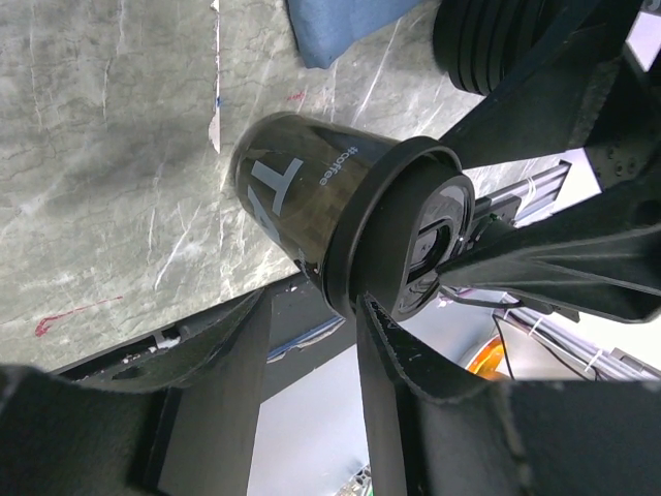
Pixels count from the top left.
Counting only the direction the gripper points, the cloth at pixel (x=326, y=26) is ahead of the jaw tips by 13 cm.
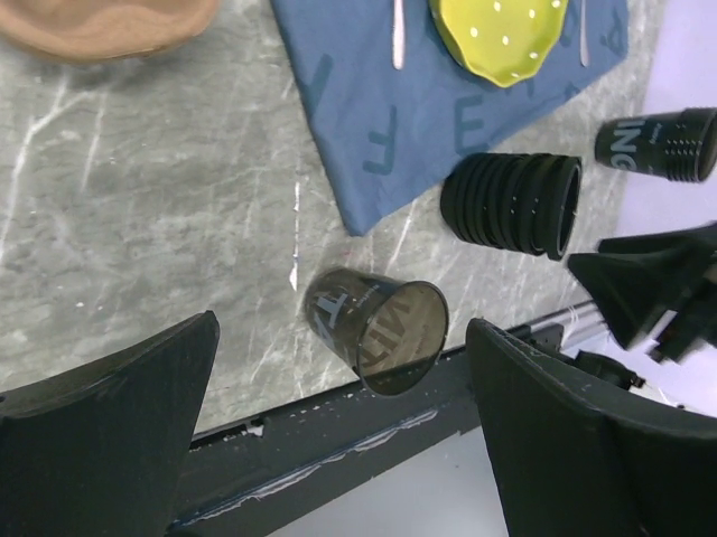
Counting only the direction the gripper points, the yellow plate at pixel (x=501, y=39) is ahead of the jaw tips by 36 cm.
